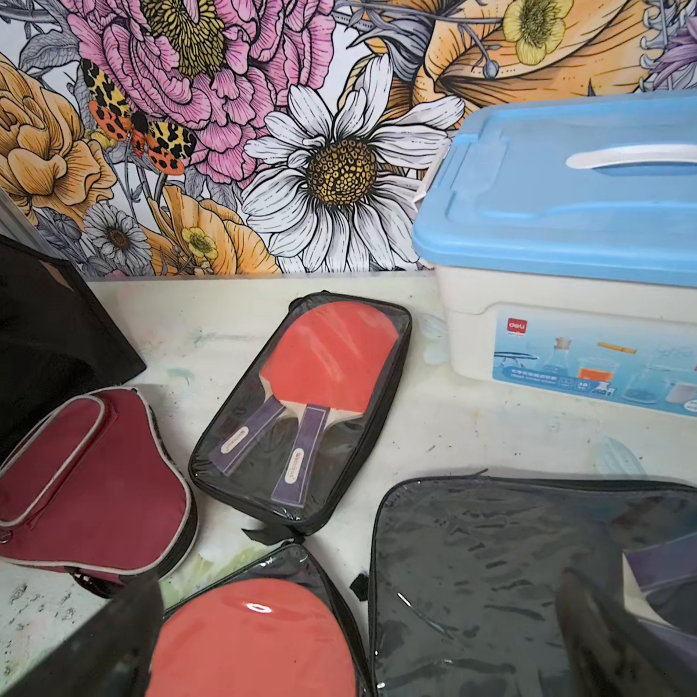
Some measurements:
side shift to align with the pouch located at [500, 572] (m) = 0.107 to the right
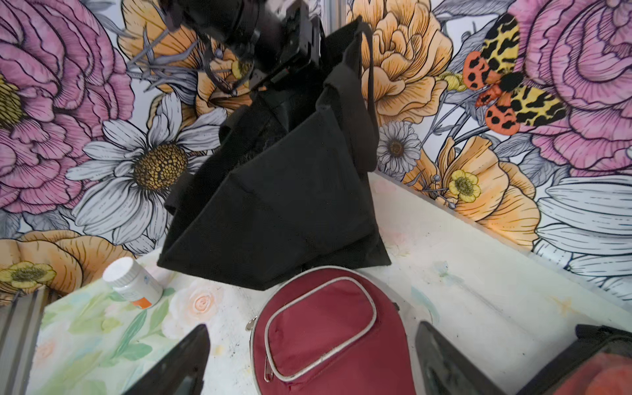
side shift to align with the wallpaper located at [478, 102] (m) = 0.280 to the right
